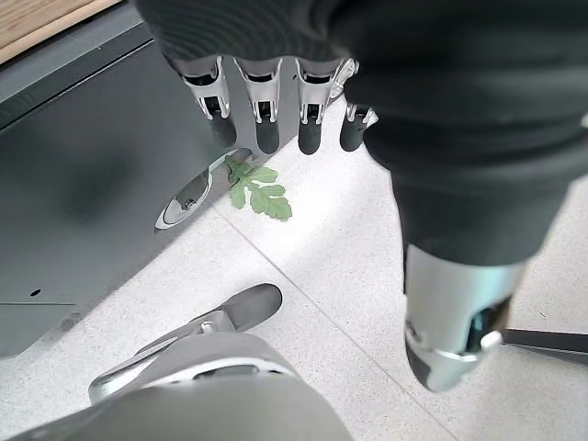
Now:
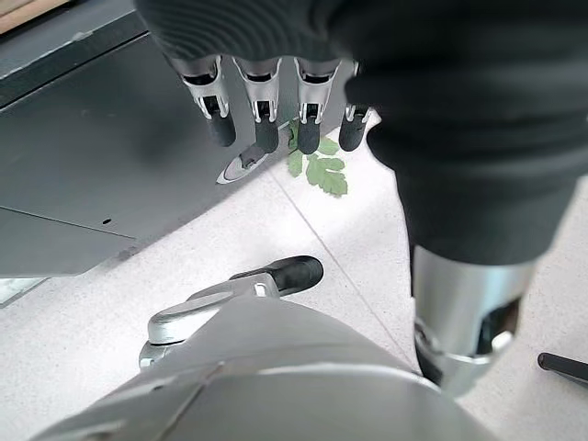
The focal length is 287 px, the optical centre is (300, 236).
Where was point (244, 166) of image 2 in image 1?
[184, 208]
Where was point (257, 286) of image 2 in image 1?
[204, 325]
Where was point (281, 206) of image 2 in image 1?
[230, 240]
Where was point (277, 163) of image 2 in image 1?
[219, 199]
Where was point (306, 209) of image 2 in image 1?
[255, 239]
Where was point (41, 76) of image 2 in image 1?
out of view
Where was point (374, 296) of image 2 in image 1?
[336, 310]
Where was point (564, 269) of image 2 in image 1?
hidden
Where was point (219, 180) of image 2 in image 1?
[159, 226]
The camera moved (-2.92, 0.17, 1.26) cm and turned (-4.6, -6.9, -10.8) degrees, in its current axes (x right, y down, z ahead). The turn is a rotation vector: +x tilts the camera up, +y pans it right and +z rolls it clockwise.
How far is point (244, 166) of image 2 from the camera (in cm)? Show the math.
In image 1: (184, 208)
Lens distortion: small
Without the rotation = (184, 208) rotated by (4.6, 6.9, 10.8) degrees = (230, 169)
Parallax in x = 230 - 244 = -14 px
Pixels from centre = 230 - 300 = -70 px
Depth = (focal length * move right - pixels from centre * move ahead) / parallax = (287 * (-2.92) - (-70) * 1.26) / (-14) = (-838.04 - (-88.2)) / (-14) = -749.84 / (-14) = 53.6 cm
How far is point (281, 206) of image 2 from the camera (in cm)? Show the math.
In image 1: (230, 240)
Lens distortion: small
Without the rotation = (230, 240) rotated by (4.6, 6.9, 10.8) degrees = (268, 207)
Parallax in x = 268 - 281 = -13 px
Pixels from centre = 268 - 300 = -32 px
Depth = (focal length * move right - pixels from centre * move ahead) / parallax = (287 * (-2.92) - (-32) * 1.26) / (-13) = (-838.04 - (-40.32)) / (-13) = -797.72 / (-13) = 61.4 cm
